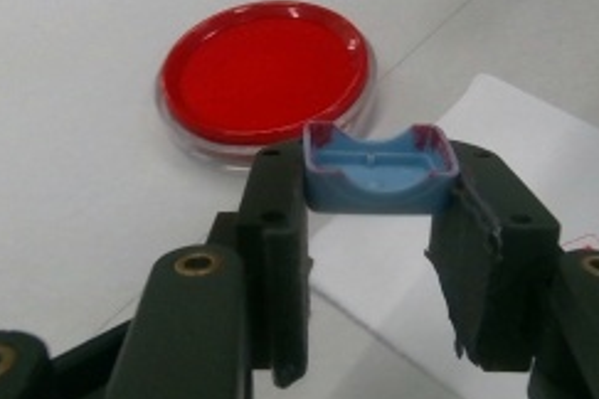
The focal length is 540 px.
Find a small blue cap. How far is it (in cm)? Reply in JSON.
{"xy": [380, 171], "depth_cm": 8.4}
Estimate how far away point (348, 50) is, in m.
0.20
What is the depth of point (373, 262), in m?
0.16
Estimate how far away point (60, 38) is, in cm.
23.5
